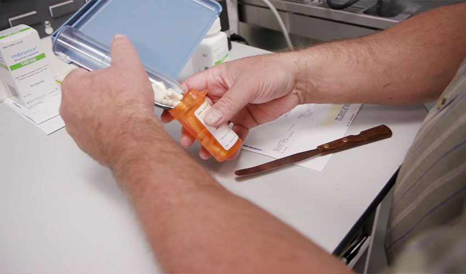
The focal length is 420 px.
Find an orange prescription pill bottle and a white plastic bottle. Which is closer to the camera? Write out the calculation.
Orange prescription pill bottle: pixel (202, 131), depth ≈ 42.9 cm
White plastic bottle: pixel (211, 49), depth ≈ 58.6 cm
Compare the depths: 42.9 < 58.6
Closer: orange prescription pill bottle
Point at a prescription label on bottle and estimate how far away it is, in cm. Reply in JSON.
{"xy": [219, 131], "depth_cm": 43.0}
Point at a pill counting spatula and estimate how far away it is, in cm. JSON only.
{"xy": [323, 149], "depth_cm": 46.8}
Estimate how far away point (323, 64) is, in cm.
53.3
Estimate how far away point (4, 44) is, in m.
0.518
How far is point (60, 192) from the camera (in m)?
0.449
